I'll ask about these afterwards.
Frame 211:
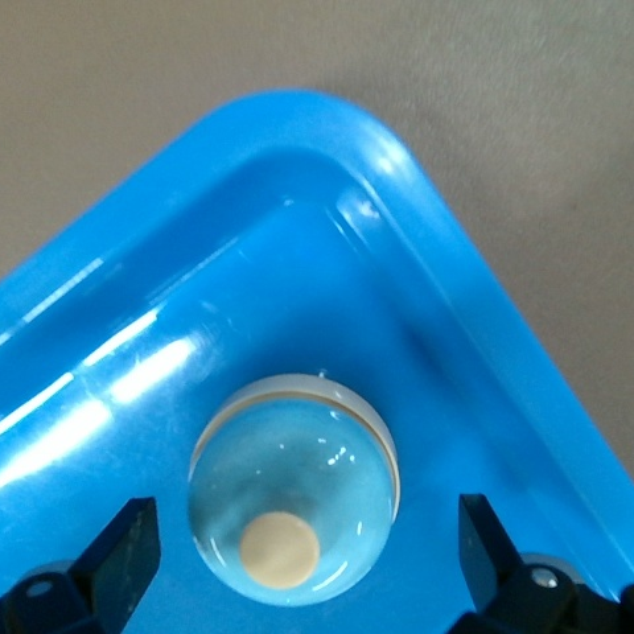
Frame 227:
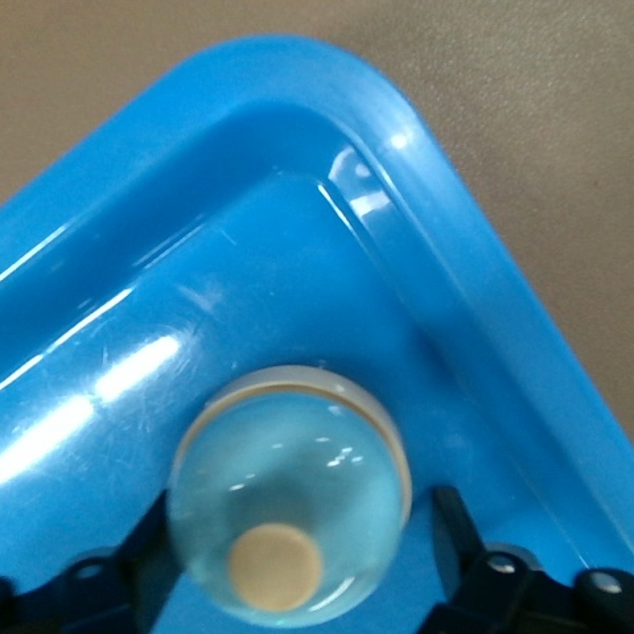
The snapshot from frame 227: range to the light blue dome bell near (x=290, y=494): 11.1 centimeters
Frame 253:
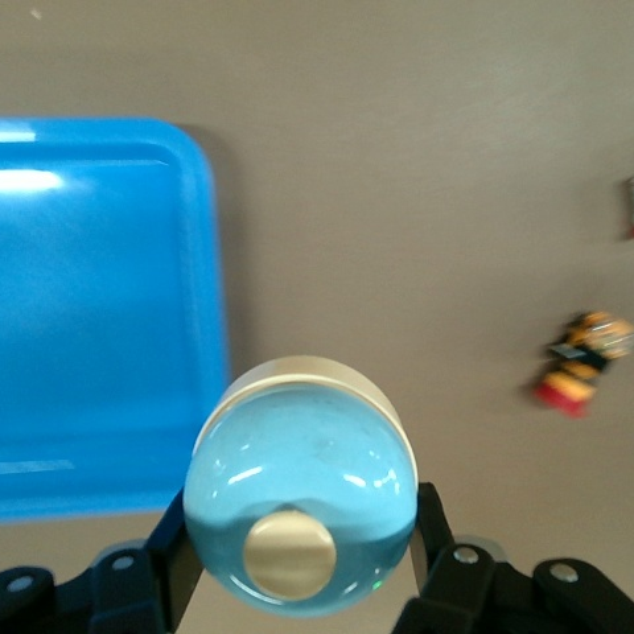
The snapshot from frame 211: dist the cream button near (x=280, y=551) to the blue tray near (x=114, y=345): 8.2 centimeters
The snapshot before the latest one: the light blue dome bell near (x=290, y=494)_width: 5.6 centimeters
